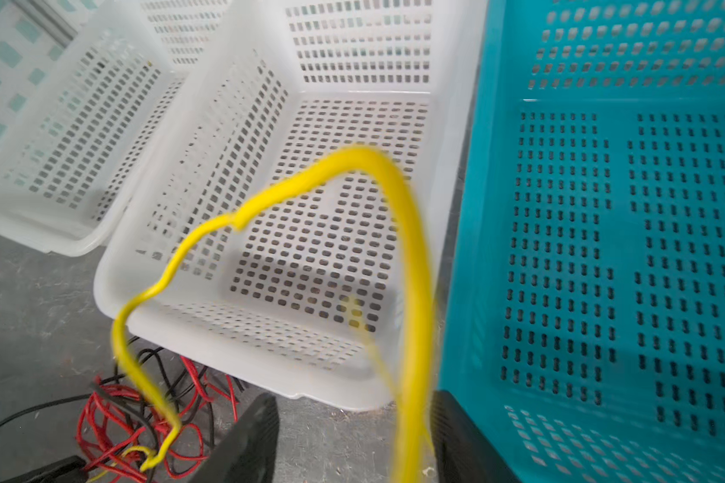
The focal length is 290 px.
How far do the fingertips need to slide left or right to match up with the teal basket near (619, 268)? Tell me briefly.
0.218 metres right or so.
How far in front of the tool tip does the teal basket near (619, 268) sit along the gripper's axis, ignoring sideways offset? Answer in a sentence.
The teal basket near (619, 268) is 0.148 metres ahead.
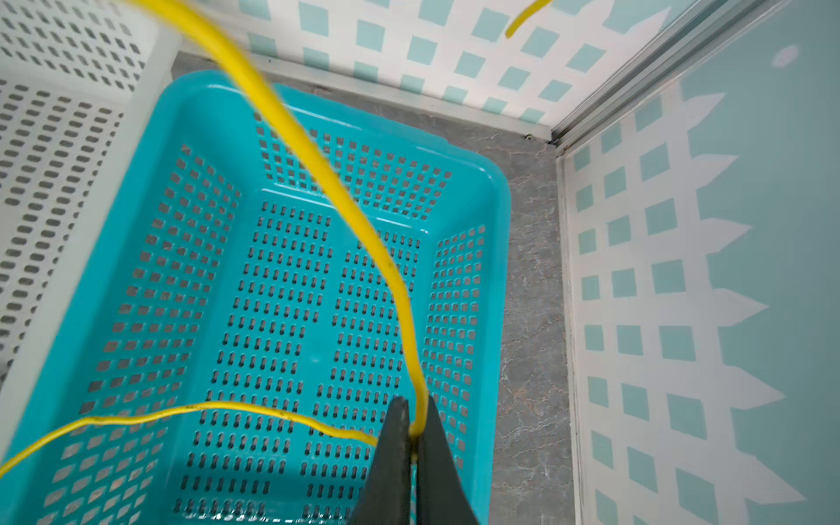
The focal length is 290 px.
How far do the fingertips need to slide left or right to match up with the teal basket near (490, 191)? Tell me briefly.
0.065 metres right or so.
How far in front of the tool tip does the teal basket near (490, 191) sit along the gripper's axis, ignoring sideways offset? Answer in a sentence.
The teal basket near (490, 191) is 0.191 metres ahead.
